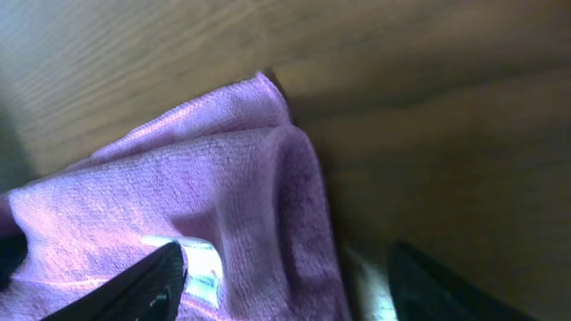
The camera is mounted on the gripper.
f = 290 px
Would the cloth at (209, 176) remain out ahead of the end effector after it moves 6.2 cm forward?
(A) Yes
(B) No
(B)
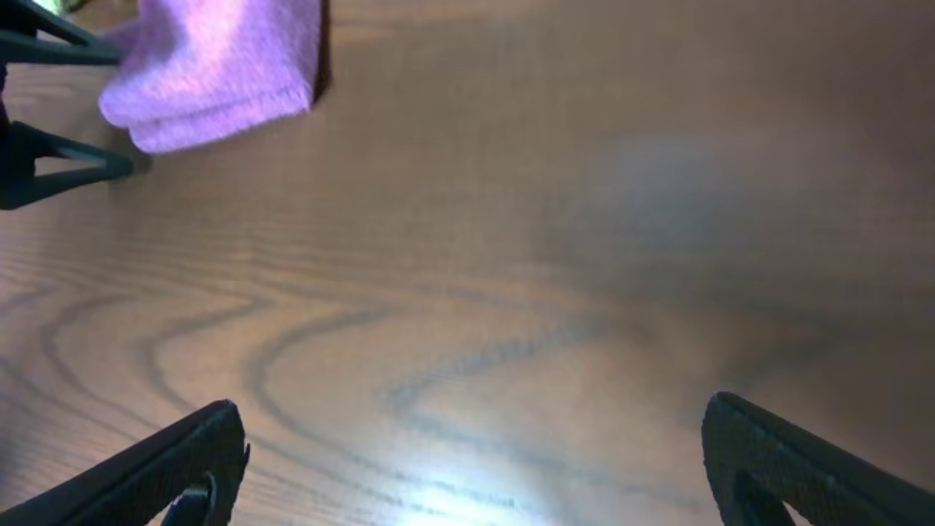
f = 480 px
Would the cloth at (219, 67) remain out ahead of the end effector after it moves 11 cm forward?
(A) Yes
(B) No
(A)
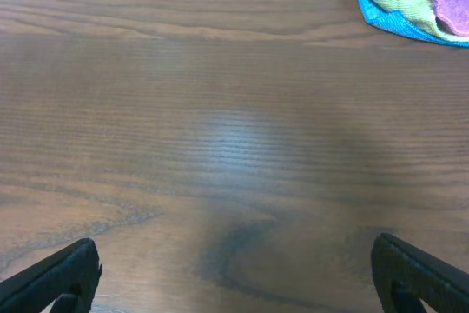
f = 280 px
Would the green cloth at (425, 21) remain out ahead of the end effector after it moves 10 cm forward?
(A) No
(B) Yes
(B)
